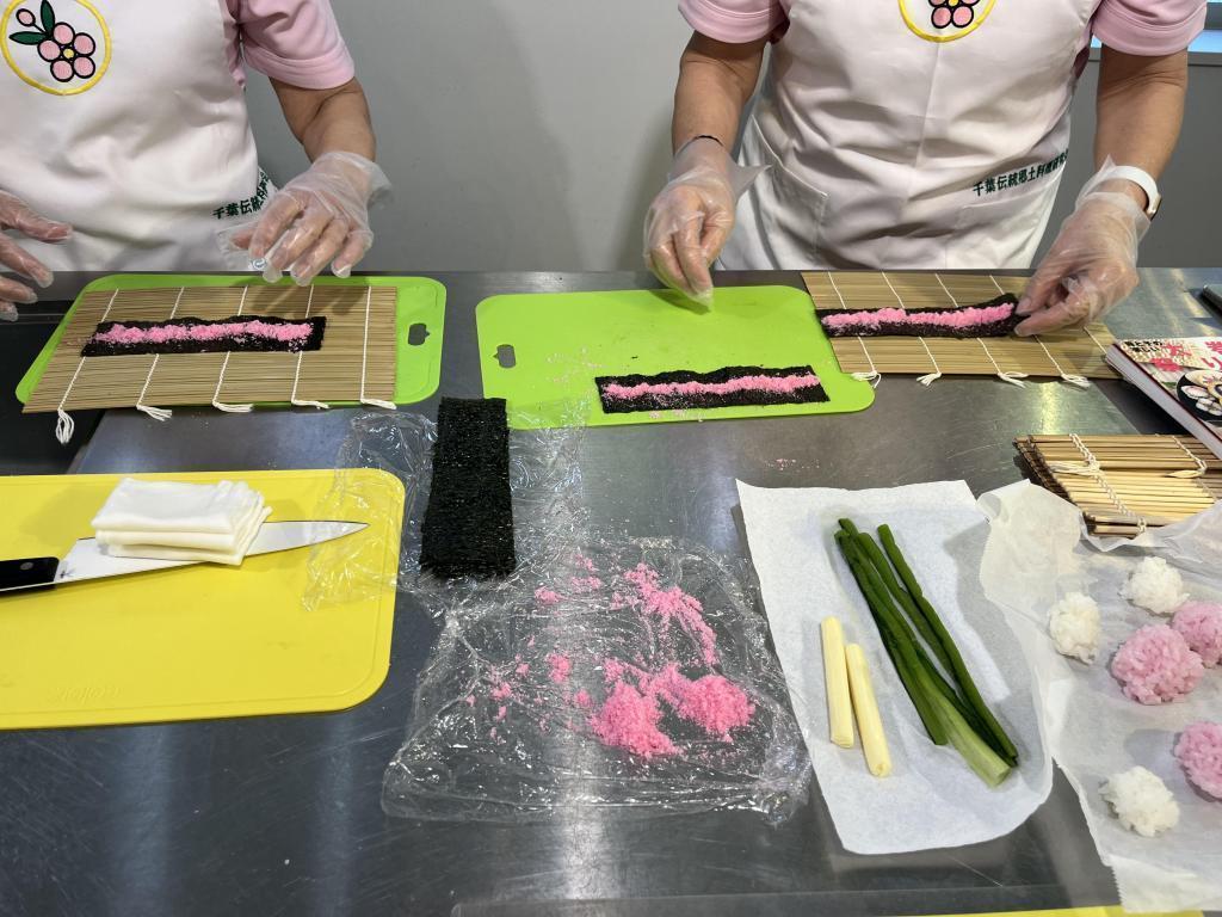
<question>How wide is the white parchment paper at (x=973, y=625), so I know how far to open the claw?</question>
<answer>Best guess: 14.2 cm.</answer>
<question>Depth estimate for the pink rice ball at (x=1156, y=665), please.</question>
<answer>I'd say 71.0 cm.</answer>
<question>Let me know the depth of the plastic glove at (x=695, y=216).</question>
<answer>I'd say 101.4 cm.</answer>
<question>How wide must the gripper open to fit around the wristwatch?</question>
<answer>Around 4.7 cm across.</answer>
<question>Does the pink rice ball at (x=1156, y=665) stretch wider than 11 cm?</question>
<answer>No</answer>
